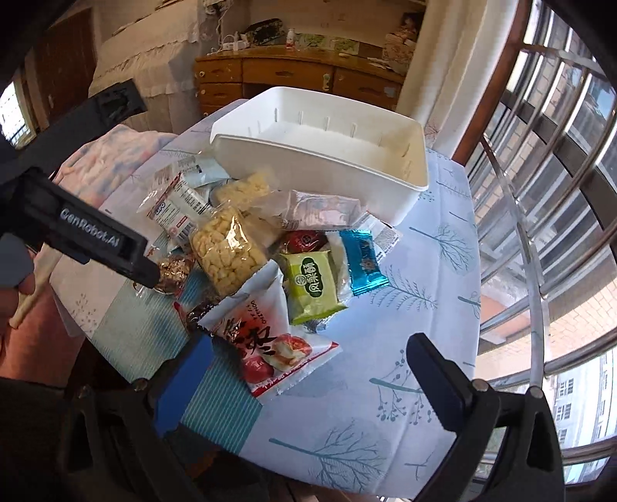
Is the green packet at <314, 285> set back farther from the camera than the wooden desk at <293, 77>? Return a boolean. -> False
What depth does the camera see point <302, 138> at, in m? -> 0.441 metres
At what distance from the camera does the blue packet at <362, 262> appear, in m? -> 0.220 metres
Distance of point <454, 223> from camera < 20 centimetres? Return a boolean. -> False
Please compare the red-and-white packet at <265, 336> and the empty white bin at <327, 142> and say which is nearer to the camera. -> The red-and-white packet
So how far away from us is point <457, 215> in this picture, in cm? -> 38.0 centimetres
